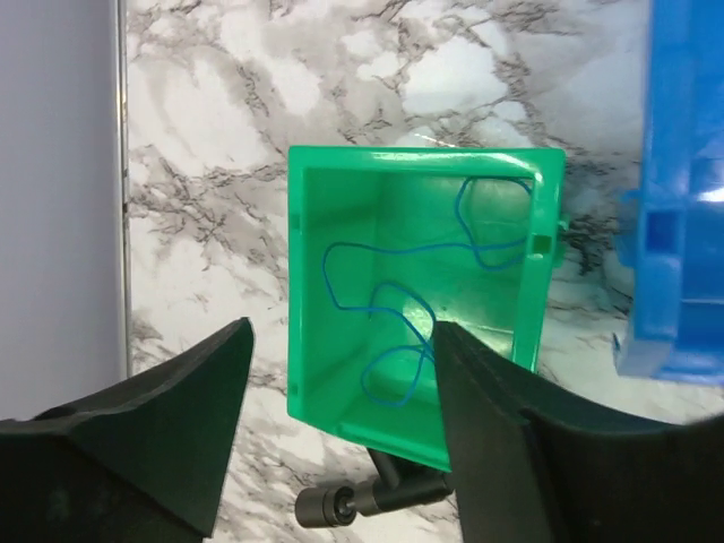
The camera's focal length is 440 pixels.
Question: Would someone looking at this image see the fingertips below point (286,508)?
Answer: No.

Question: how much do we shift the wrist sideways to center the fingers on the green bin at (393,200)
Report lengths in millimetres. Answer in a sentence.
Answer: For the fingers to line up with the green bin at (393,200), the hand should shift 23 millimetres to the right.

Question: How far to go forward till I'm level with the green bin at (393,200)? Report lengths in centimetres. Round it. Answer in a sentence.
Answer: The green bin at (393,200) lies ahead of the gripper tips, along the gripper axis, by 13 centimetres.

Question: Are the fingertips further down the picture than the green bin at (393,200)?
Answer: Yes.

